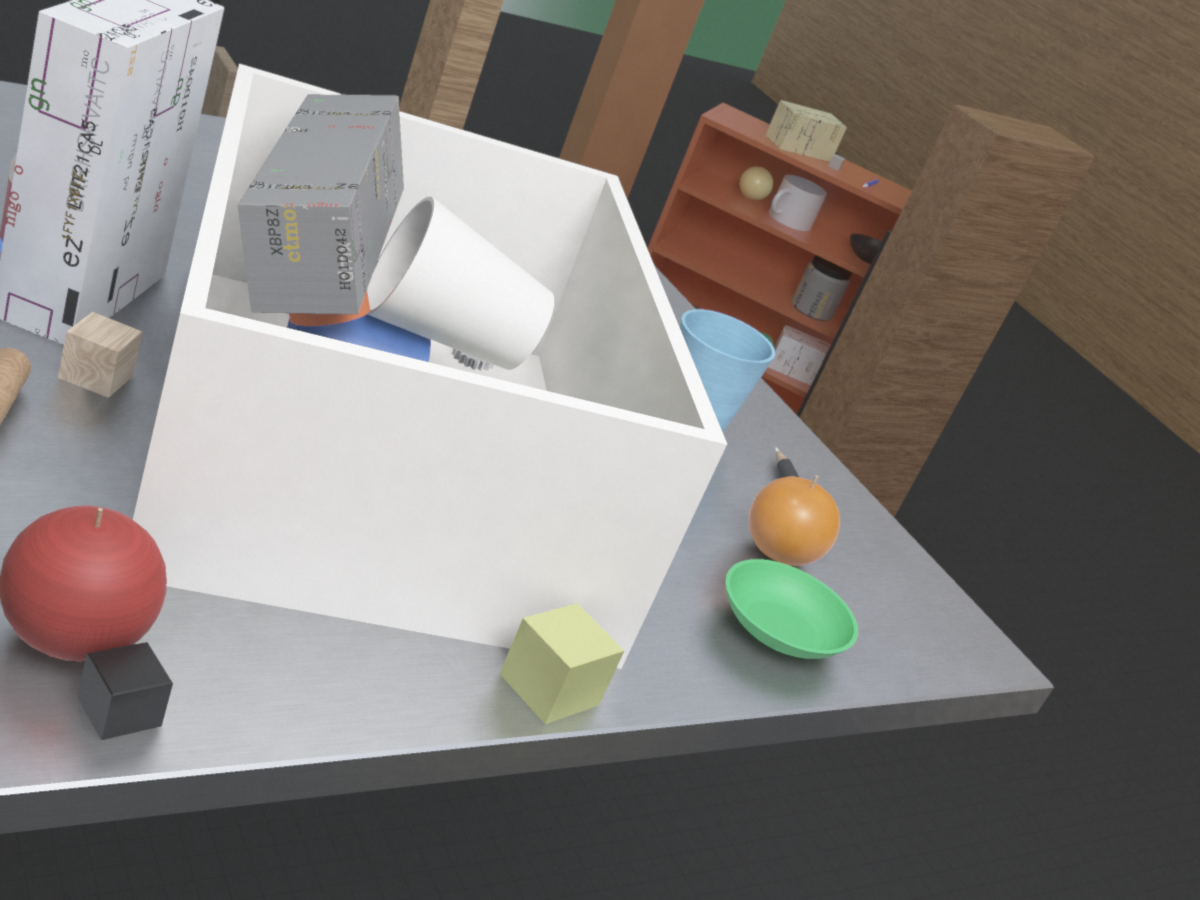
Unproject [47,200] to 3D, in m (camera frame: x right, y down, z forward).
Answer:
(-0.356, -0.161, 0.891)

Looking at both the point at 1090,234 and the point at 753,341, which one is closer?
the point at 753,341

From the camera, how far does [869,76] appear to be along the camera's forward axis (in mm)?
5615

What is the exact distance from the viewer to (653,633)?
899mm

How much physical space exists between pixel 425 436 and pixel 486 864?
1.232m

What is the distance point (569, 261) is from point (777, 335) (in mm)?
1853

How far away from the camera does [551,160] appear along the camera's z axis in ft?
3.551

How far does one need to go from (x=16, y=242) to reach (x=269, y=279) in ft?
0.656

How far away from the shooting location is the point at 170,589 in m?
0.771

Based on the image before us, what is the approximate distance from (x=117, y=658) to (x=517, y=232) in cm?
54.5

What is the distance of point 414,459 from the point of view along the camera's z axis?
75.1 cm

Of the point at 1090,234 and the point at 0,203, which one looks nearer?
the point at 0,203

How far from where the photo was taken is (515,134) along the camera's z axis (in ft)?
14.668

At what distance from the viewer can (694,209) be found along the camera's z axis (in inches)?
113.98

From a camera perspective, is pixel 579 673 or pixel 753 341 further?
pixel 753 341

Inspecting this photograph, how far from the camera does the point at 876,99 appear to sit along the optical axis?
5.569 meters

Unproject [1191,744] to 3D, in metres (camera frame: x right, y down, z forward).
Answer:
(1.173, 0.584, 2.744)
